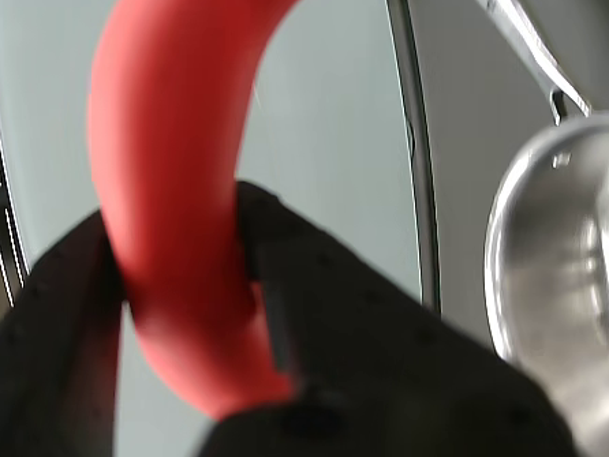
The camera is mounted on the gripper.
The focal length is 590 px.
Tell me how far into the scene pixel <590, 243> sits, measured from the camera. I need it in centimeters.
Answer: 36.7 cm.
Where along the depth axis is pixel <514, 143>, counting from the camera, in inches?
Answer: 17.1 in.
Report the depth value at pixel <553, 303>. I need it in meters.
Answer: 0.368 m.
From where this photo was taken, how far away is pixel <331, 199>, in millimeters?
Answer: 551 mm.
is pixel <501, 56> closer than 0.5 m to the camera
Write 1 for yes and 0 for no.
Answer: 1
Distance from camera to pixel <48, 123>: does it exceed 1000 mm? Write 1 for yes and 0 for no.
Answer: 0
